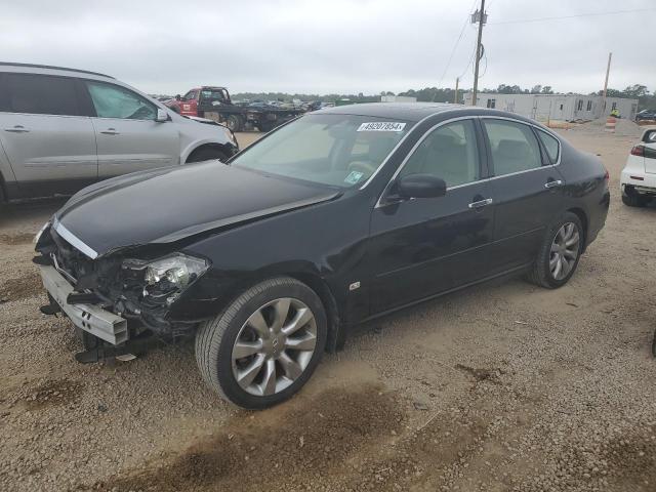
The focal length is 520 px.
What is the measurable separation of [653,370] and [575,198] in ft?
5.60

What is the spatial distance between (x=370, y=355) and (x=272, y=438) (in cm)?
104

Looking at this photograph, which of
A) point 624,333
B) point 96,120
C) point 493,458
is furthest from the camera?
point 96,120

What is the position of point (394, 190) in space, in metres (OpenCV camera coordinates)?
(0.41, -0.35, 3.20)

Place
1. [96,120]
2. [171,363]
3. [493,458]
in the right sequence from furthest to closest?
[96,120] > [171,363] > [493,458]

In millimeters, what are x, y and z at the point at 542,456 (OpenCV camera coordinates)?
(1061, 1041, 2555)

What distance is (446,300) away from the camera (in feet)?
12.5

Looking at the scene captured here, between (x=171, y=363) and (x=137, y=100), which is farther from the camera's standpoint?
(x=137, y=100)

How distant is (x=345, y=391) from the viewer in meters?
3.04

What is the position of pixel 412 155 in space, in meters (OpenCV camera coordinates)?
(0.55, -0.59, 3.37)

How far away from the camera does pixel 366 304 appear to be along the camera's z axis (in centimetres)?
316

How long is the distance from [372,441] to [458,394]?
0.71 metres

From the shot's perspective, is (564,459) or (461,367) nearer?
(564,459)

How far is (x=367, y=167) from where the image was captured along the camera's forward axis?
3.30 meters

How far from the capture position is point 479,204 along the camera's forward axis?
12.1 feet

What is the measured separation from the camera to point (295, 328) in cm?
282

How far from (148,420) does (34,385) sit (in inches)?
30.8

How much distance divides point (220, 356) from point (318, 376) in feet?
2.70

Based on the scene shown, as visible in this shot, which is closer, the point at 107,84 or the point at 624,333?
the point at 624,333

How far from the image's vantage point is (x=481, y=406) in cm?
295

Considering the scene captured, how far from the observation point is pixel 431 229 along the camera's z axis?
3359 millimetres

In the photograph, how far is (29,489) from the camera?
2.24 meters

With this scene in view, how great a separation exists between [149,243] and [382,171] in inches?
57.8
